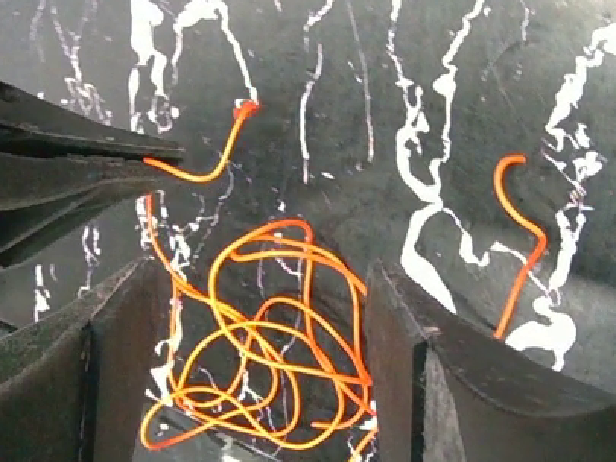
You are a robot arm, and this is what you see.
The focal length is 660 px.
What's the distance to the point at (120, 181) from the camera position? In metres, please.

The distance between the lens and the point at (120, 181) is 0.240 metres.

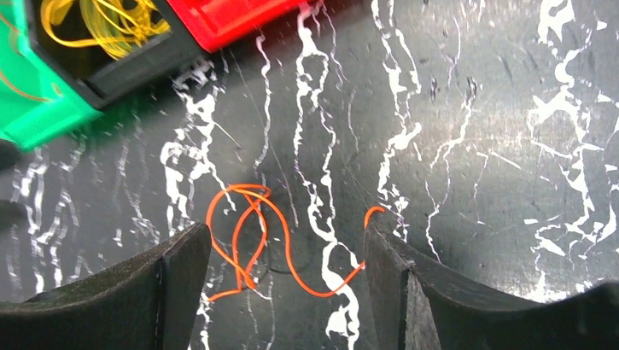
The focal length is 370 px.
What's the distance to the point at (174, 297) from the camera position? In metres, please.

The distance between the lens and the point at (174, 297) is 0.107 metres.

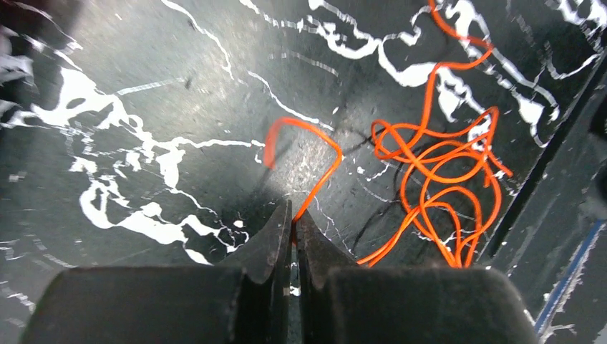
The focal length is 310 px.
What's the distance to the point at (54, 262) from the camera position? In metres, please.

The distance between the lens and the point at (54, 262) is 0.145 metres.

